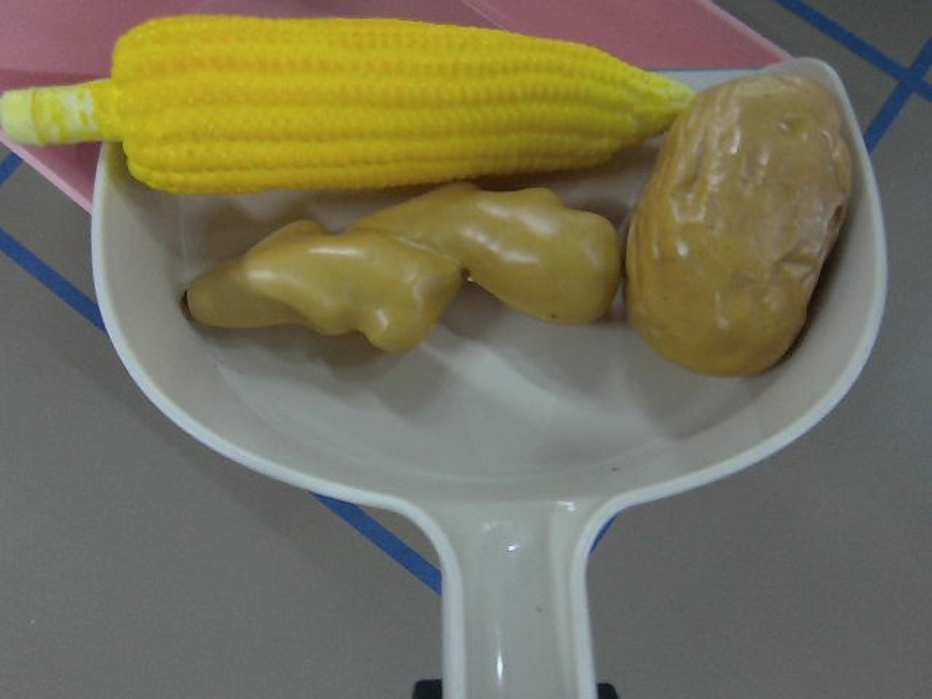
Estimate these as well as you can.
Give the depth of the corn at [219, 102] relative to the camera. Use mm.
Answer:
168 millimeters
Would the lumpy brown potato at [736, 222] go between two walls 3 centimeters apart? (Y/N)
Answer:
N
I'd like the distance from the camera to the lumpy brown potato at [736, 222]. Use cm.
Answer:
16.7 centimeters
